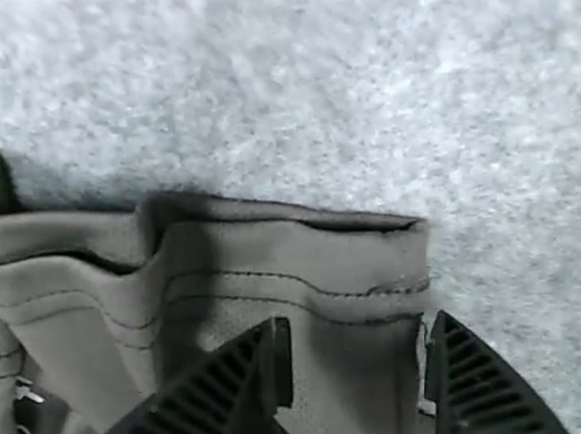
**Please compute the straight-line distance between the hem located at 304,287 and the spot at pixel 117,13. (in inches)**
2.7 inches

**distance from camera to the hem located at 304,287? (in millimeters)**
138 millimeters

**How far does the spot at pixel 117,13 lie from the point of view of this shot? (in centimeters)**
11.4 centimeters

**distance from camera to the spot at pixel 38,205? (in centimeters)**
14.4 centimeters

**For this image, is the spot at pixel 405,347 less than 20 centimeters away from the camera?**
yep

